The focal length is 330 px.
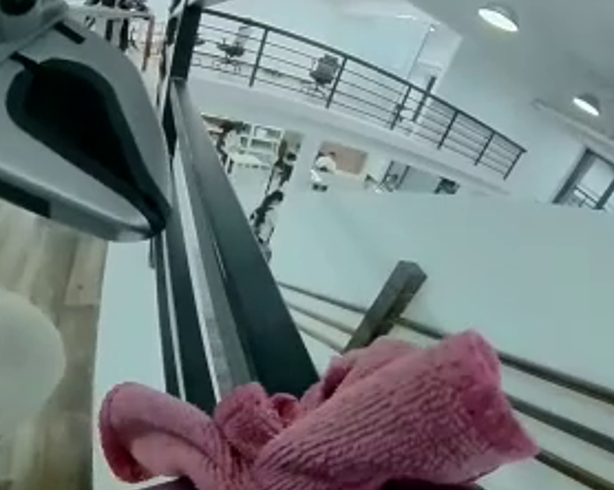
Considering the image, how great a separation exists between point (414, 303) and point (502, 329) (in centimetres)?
64.4

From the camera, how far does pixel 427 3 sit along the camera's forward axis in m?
4.737

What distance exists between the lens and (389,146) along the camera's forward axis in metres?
5.877

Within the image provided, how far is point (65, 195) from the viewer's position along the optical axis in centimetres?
12.0

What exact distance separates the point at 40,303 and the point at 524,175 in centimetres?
888.7

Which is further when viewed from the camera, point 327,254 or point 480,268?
point 327,254

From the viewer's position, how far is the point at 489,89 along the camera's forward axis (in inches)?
238.21

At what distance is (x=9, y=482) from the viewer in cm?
40.7

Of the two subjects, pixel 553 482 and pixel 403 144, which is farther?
pixel 403 144

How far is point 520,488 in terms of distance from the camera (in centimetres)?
115.4

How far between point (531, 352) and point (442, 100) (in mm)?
5671

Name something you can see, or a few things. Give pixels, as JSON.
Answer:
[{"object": "thin rail", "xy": [228, 268]}, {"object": "cloth", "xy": [341, 457]}]

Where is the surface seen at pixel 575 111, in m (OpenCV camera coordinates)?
(5.682, -3.073, 5.998)

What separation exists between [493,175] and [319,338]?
21.699 feet

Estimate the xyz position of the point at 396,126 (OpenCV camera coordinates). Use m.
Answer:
(1.646, -2.222, 6.097)

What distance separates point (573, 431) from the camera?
1062mm

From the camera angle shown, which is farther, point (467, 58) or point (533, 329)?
point (467, 58)

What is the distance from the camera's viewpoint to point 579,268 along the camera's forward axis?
4.056 ft
